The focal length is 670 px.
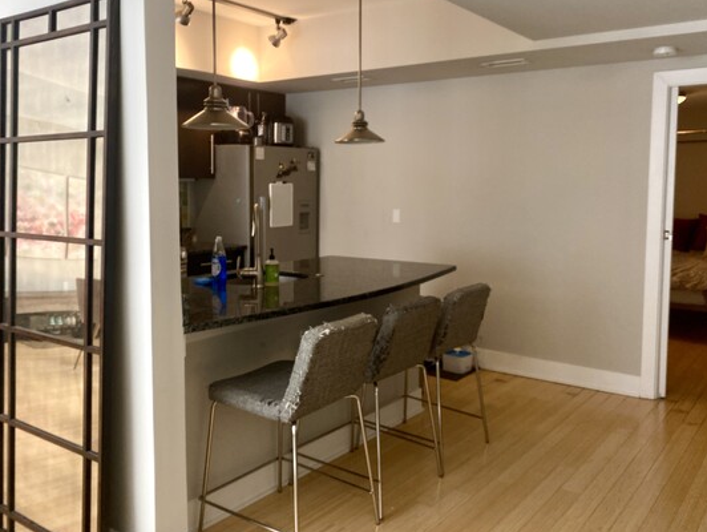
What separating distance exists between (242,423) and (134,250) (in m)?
1.06

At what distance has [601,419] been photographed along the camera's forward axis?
4.16 m

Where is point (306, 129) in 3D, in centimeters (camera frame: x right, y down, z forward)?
(-43, -125, 611)

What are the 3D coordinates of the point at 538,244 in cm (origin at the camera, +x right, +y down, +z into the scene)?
(137, -16, 494)

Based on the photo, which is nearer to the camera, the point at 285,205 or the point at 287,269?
the point at 287,269

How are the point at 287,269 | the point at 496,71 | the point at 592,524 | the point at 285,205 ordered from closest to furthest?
the point at 592,524 < the point at 287,269 < the point at 496,71 < the point at 285,205

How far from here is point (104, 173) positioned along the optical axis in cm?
229

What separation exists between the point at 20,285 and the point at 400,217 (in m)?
3.48

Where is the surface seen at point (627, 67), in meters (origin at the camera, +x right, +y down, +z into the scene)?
(1.84, -1.33, 4.44)

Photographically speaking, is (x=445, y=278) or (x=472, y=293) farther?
(x=445, y=278)

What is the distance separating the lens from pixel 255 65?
5510mm

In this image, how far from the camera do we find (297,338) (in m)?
3.34

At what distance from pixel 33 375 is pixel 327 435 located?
148 cm

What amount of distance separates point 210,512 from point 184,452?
0.51m

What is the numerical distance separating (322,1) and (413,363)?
2875 millimetres

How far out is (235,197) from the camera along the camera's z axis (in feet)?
17.9

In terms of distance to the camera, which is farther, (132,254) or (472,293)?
(472,293)

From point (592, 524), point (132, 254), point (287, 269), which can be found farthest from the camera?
point (287, 269)

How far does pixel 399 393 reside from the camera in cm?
409

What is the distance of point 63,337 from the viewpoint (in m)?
2.48

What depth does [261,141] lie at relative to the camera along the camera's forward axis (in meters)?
5.61

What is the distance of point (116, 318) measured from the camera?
7.84 ft

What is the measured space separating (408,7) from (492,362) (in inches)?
107
